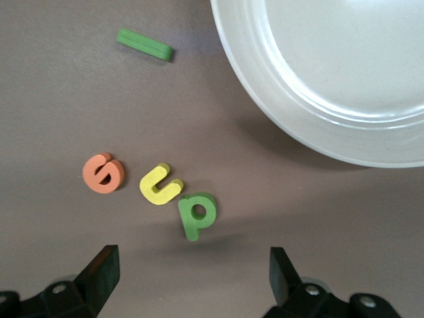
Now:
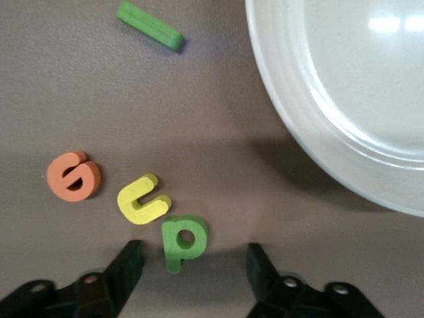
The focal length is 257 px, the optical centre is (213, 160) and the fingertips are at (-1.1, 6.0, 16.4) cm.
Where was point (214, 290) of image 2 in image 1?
[228, 251]
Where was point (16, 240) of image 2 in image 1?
[66, 229]
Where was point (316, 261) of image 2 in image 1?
[310, 217]
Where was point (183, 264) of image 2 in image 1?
[200, 232]
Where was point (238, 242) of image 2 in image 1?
[243, 209]
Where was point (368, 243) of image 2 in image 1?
[352, 197]
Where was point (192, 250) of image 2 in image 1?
[205, 220]
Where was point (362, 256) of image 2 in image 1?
[348, 209]
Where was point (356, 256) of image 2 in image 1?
[344, 210]
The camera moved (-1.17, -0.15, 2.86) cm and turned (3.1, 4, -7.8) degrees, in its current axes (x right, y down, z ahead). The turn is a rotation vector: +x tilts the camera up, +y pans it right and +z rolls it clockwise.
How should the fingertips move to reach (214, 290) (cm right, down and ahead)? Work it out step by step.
Same point in image 1: (228, 251)
Lens distortion: small
Without the rotation = (228, 251) rotated by (-3.1, -4, 7.8) degrees = (197, 267)
Parallax in y = 267 - 290 = -23 px
Pixels from centre = 267 - 160 = 107 px
Depth = (focal length · move down - pixels from centre · move ahead) / parallax = (257 · (-0.15) - 107 · 2.86) / (-23) = (-38.55 - 306.02) / (-23) = -344.57 / (-23) = 15.0 cm
Right of the camera = (x - centre x) · depth / focal length = (214 - 213) · 15.0 / 257 = 0.1 cm
Down from the camera = (y - centre y) · depth / focal length = (290 - 160) · 15.0 / 257 = 7.6 cm
Offset = (right, down, depth) - fingertips = (0.1, 7.6, 15.0) - (-1.1, 6.0, 16.4) = (1.2, 1.6, -1.4) cm
If I closed now, would that point be between the fingertips? maybe
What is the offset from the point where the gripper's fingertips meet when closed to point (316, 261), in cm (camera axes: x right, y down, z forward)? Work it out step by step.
Same point in image 1: (310, 217)
Lens distortion: small
Without the rotation = (310, 217) rotated by (-3.1, -4, 7.8) degrees = (282, 242)
Parallax in x = 282 - 316 = -34 px
Pixels from centre = 282 - 213 = 69 px
Depth = (focal length · move right - pixels from centre · move ahead) / parallax = (257 · (-1.17) - 69 · 2.86) / (-34) = (-300.69 - 197.34) / (-34) = -498.03 / (-34) = 14.6 cm
Right of the camera = (x - centre x) · depth / focal length = (316 - 213) · 14.6 / 257 = 5.9 cm
Down from the camera = (y - centre y) · depth / focal length = (261 - 160) · 14.6 / 257 = 5.7 cm
Offset = (right, down, depth) - fingertips = (5.9, 5.7, 14.6) - (-1.1, 6.0, 16.4) = (7.0, -0.3, -1.8) cm
If I closed now, would that point be between the fingertips? no
